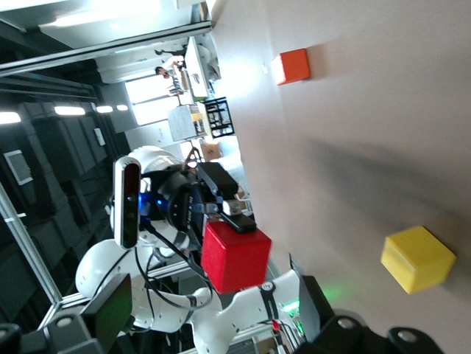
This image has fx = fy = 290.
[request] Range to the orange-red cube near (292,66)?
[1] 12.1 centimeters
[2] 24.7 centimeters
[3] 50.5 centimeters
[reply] [3] 50.5 centimeters
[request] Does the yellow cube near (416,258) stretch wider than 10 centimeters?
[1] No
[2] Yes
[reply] [1] No
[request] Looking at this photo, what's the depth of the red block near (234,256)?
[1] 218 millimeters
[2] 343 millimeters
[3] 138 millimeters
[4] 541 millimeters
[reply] [1] 218 millimeters
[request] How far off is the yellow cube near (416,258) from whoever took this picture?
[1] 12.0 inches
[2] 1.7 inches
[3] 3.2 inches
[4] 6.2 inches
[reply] [1] 12.0 inches
